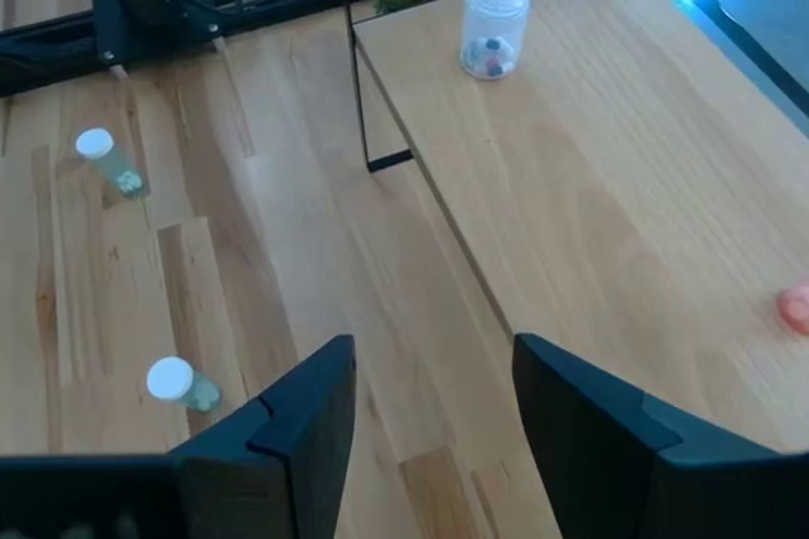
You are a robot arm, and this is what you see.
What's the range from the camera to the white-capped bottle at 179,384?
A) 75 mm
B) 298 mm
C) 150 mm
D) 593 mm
B) 298 mm
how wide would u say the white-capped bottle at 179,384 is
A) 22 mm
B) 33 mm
A) 22 mm
